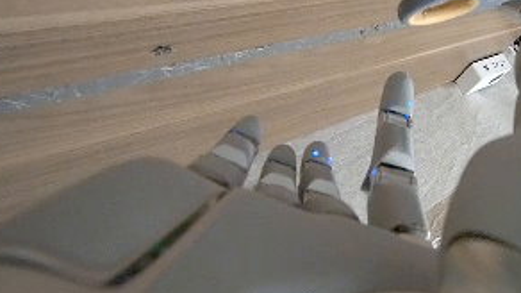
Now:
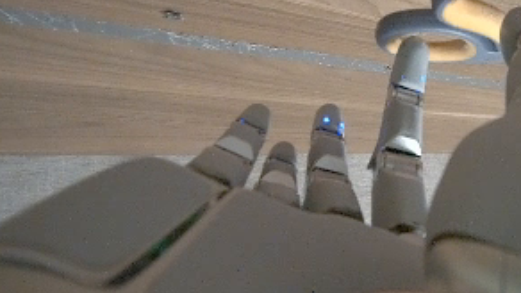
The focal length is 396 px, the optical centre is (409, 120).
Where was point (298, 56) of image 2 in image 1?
[281, 48]
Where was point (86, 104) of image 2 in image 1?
[98, 160]
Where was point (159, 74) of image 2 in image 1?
[160, 109]
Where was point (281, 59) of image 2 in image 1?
[266, 57]
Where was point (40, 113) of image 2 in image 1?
[57, 184]
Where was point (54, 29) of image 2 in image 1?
[58, 101]
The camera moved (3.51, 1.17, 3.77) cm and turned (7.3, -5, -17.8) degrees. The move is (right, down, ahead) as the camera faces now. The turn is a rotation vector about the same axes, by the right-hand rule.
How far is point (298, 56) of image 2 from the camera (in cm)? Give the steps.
Match in image 1: (281, 48)
Lens distortion: small, but non-square pixels can throw off triangulation
Depth by eye ~ 42.2 cm
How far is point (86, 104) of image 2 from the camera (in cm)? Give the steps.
Match in image 1: (98, 160)
Lens distortion: small
Without the rotation = (98, 160) rotated by (-7.3, 5, 17.8) degrees = (144, 120)
Shift in x = 144 - 86 = 58 px
Pixels from centre = 144 - 409 = -265 px
Depth = (focal length * move right - pixels from centre * move ahead) / shift = (396 * 3.51 - (-265) * 3.77) / 58 = (1389.96 - (-999.05)) / 58 = 2389.01 / 58 = 41.2 cm
